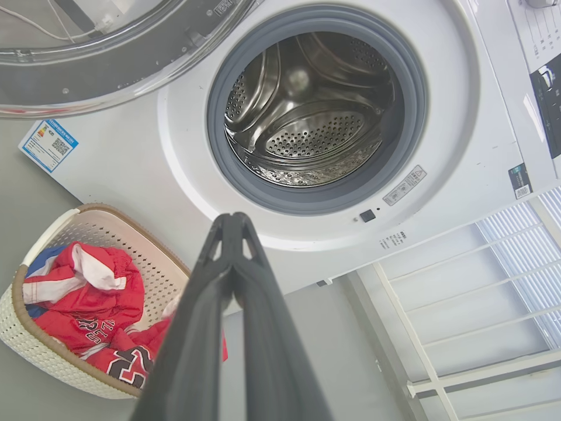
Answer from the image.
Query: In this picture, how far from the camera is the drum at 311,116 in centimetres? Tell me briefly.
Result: From the viewpoint of this photo, the drum at 311,116 is 84.6cm away.
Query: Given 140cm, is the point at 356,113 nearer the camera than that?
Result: yep
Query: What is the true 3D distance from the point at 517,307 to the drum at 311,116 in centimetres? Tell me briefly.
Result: A string stretched from the point at 517,307 to the drum at 311,116 would measure 168.9cm.
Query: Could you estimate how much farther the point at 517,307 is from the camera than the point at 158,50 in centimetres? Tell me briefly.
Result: In this image, the point at 517,307 is behind the point at 158,50 by roughly 144.8cm.
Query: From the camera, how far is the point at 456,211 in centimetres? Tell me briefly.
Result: The point at 456,211 is at a depth of 53.8cm.
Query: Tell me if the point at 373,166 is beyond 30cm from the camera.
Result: yep
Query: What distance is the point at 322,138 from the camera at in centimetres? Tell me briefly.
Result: Looking through the camera, the point at 322,138 is about 87.8cm away.
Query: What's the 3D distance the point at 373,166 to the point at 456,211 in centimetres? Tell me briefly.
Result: The Euclidean distance from the point at 373,166 to the point at 456,211 measures 16.4cm.
